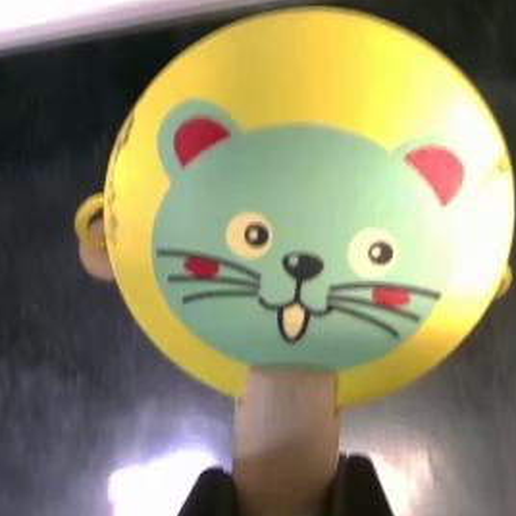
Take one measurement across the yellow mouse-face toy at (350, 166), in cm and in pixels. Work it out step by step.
True size: about 5.4 cm
Endpoints: (165, 352), (451, 66)
Apparent size = sqrt((451 - 165)^2 + (352 - 66)^2) = 404 px
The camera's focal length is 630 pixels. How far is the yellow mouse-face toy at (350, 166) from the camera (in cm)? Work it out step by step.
Depth = focal length * true size / apparent size = 630 * 5.4 / 404 = 8.4 cm
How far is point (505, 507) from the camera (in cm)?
24.2
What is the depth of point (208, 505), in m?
0.082
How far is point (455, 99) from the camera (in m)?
0.079
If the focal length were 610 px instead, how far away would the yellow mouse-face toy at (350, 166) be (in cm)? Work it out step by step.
Depth = focal length * true size / apparent size = 610 * 5.4 / 404 = 8.2 cm
